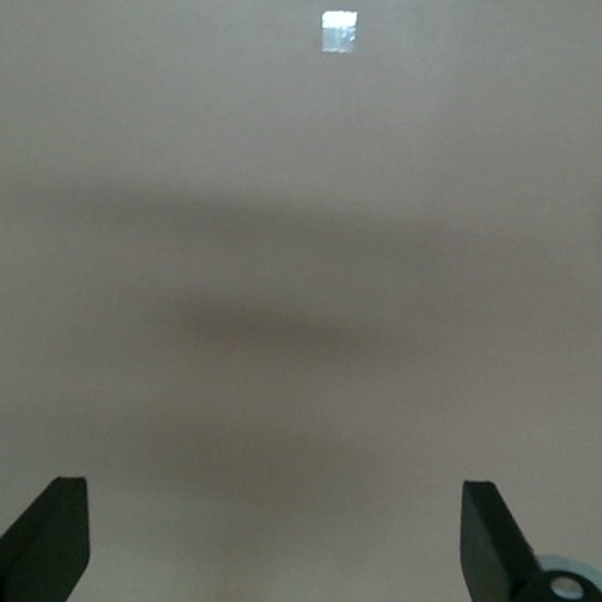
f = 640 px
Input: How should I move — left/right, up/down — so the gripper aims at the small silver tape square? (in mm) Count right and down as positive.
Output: (25, -205)
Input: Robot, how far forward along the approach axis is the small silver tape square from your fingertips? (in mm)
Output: 346
